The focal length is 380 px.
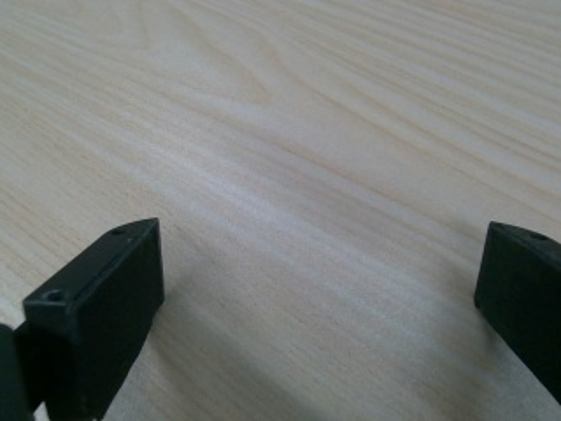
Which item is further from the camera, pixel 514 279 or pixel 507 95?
pixel 507 95

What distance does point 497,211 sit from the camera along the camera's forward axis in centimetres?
11.4

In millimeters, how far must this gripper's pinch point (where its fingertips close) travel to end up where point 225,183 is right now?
31

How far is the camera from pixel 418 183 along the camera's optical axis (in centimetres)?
11.9

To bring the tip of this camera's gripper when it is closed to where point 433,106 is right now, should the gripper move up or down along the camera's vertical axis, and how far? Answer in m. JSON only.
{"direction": "up", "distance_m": 0.043}

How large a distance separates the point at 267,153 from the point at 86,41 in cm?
9.2

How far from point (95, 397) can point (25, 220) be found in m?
0.075

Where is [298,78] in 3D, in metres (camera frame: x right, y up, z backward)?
(0.007, 0.049, -0.141)

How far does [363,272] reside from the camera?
0.105 m

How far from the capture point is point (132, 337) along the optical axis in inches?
2.88

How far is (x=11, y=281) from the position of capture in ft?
0.344

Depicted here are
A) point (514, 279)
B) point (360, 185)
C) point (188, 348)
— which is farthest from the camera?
point (360, 185)

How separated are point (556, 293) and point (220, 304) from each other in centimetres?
7.4

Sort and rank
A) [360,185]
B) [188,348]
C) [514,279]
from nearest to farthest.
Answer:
[514,279] < [188,348] < [360,185]

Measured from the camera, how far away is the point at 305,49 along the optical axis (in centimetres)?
14.9

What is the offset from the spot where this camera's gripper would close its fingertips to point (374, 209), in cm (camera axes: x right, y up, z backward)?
(1.9, 0.7, -0.2)

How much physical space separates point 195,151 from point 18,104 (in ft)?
0.229

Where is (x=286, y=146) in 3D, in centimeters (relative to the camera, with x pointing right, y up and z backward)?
(0.2, 2.1, -12.6)

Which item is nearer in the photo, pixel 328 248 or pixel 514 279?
pixel 514 279

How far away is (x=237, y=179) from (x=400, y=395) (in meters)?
0.074

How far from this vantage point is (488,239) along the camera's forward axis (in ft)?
0.271

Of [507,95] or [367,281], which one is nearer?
[367,281]

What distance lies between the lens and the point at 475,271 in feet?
0.346

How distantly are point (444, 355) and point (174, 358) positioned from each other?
0.068 metres

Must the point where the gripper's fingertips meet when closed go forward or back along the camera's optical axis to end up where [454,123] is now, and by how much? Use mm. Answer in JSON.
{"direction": "forward", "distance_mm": 18}

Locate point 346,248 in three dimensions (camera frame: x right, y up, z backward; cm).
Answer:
(1.9, -1.1, -10.9)

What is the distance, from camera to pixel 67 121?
0.433 ft
